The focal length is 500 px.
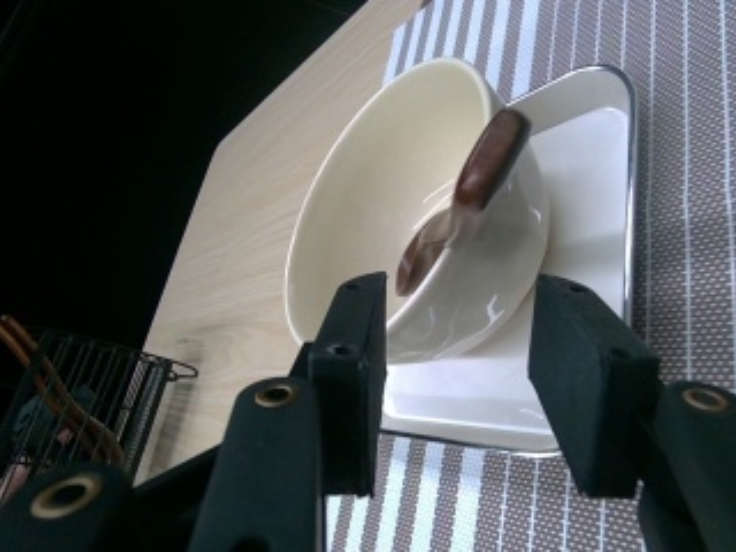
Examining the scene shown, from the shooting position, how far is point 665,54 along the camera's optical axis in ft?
0.613

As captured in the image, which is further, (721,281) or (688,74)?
(688,74)

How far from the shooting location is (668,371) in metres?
0.146

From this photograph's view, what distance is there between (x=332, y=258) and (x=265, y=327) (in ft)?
0.627

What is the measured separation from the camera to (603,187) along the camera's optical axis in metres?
0.186

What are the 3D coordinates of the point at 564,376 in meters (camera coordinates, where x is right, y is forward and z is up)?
(0.034, 0.084, -0.017)

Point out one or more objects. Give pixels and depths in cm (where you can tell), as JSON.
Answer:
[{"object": "white plate", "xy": [596, 208], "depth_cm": 18.5}, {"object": "cream bowl", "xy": [385, 217], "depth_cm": 24.4}, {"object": "spoon", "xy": [465, 198]}]

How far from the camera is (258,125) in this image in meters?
0.655

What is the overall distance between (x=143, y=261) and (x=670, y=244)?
50.45 inches

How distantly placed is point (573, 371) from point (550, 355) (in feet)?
0.035

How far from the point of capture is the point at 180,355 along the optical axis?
571mm

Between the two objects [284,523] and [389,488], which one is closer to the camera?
[284,523]

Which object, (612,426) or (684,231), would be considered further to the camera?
(684,231)

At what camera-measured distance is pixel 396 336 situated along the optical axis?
0.156 metres

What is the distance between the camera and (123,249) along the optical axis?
1.243 m

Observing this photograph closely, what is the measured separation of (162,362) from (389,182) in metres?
0.365

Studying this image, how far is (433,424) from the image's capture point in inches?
8.46

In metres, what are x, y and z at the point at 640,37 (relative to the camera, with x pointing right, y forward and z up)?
(0.114, 0.200, 0.100)
